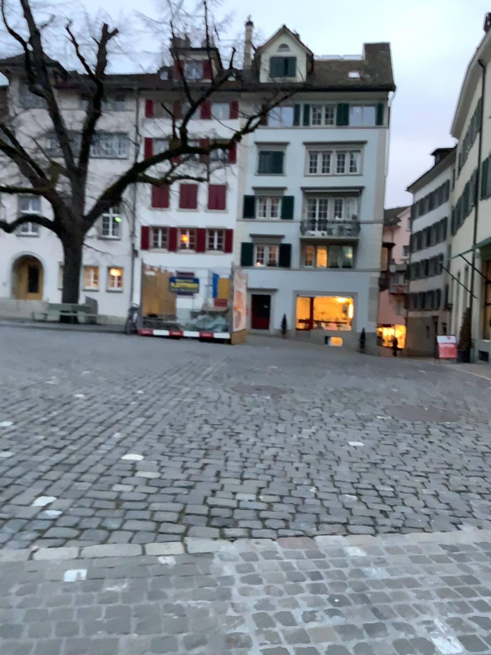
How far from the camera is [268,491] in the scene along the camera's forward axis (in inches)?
146

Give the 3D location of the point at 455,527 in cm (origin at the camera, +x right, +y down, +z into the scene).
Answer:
(125, 122, 324)

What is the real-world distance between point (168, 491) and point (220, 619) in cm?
150

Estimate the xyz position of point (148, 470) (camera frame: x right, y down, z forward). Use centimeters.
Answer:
(-70, 110, 399)

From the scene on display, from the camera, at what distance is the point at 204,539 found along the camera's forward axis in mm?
2895

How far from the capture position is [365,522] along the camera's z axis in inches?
128

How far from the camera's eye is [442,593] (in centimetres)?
244

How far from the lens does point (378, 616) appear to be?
2.23m

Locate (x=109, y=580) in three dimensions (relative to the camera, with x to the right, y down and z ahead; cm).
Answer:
(-59, 114, 240)

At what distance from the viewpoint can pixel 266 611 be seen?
222 centimetres

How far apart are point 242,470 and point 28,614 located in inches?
85.8

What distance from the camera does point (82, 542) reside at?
2783mm

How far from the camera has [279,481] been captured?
12.9ft

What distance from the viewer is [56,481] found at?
3.68 meters
